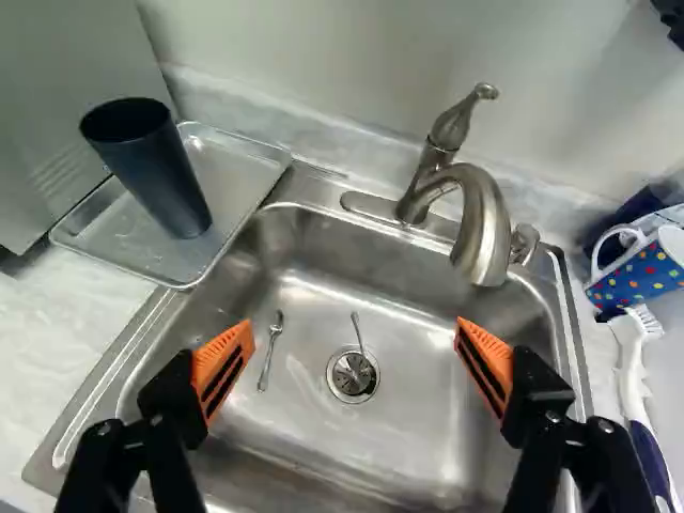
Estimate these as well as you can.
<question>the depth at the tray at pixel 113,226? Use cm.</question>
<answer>roughly 39 cm</answer>
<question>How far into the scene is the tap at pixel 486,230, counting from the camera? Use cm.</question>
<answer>roughly 23 cm</answer>
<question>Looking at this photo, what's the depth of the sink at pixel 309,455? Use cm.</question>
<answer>roughly 45 cm</answer>
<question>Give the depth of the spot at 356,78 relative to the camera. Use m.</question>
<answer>roughly 0.42 m</answer>
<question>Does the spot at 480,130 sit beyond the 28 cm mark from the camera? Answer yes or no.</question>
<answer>yes</answer>
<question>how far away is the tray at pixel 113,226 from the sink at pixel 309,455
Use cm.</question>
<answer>roughly 50 cm</answer>
